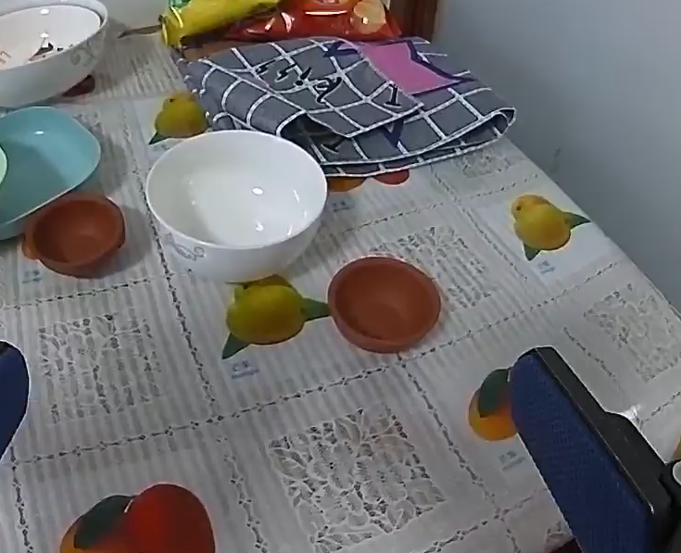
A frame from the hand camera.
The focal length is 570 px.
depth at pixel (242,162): 416 mm
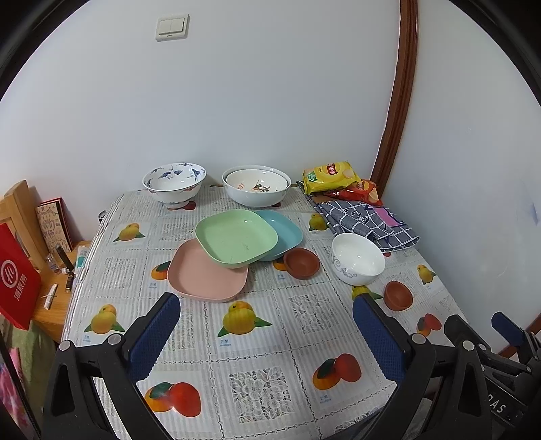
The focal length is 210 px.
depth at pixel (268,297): 358 mm
